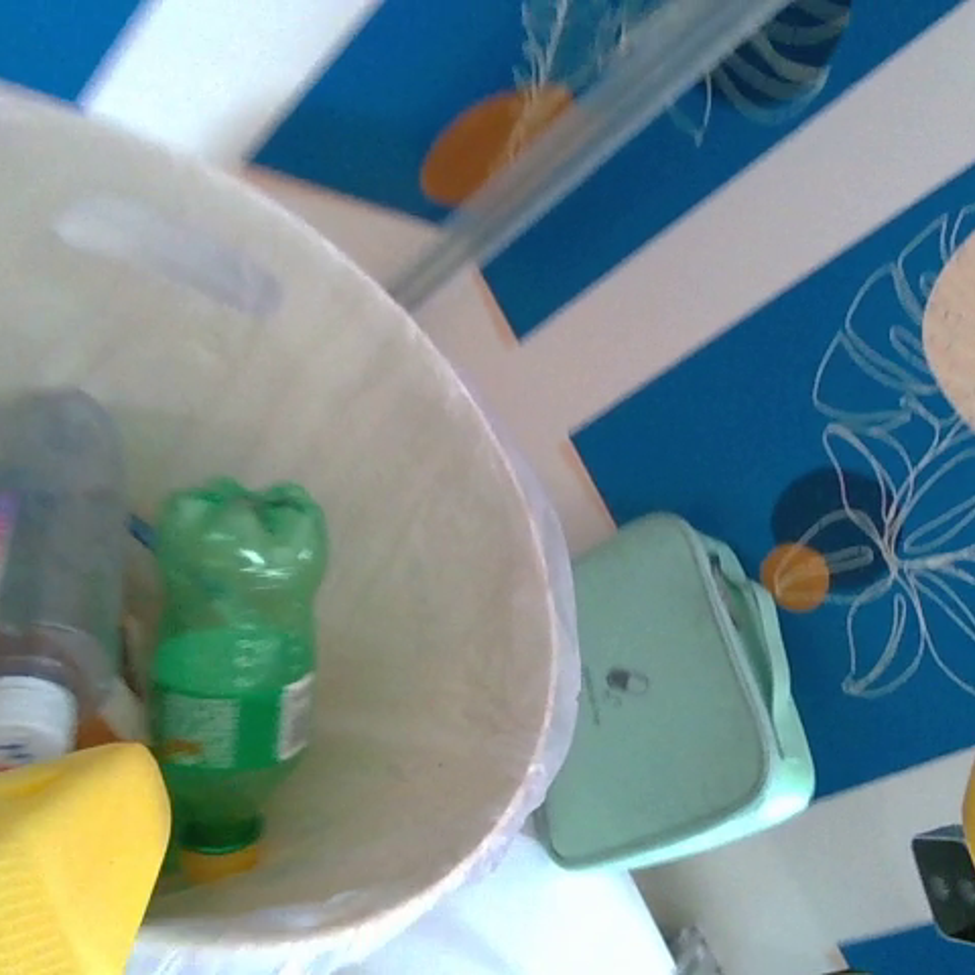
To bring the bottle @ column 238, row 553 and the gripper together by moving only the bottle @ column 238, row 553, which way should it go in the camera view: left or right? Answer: right
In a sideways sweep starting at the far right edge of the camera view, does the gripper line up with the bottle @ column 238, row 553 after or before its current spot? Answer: after
